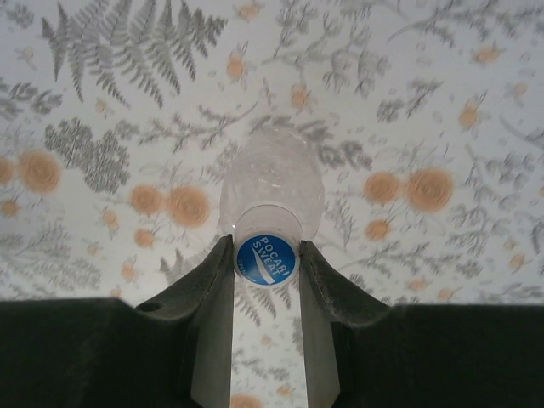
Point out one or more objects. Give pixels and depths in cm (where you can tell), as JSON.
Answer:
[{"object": "whitish cap", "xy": [266, 257], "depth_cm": 13.2}, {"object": "plain clear bottle", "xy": [272, 183]}]

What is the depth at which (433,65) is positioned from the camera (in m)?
0.26

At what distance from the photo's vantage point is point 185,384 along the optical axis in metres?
0.06

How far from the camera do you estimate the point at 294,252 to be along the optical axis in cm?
13.2

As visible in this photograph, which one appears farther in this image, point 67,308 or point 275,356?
point 275,356

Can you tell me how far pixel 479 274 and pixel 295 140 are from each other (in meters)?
0.21

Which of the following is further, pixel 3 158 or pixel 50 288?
pixel 50 288

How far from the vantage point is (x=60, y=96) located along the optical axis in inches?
11.57

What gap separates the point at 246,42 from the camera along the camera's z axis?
27.0cm

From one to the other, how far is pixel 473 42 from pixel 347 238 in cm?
18.6

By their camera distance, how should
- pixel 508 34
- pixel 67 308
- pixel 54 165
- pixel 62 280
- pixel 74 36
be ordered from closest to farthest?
pixel 67 308
pixel 508 34
pixel 74 36
pixel 54 165
pixel 62 280

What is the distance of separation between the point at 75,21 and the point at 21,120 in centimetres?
10.3

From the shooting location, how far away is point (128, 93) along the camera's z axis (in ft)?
0.95

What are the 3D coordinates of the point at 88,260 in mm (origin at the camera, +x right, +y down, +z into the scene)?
(-188, 59, 337)

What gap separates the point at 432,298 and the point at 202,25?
31.8 cm

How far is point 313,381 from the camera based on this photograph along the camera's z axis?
0.268 feet

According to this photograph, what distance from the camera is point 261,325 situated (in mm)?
340

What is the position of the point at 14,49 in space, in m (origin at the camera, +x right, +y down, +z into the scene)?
(-0.223, -0.132, 0.286)
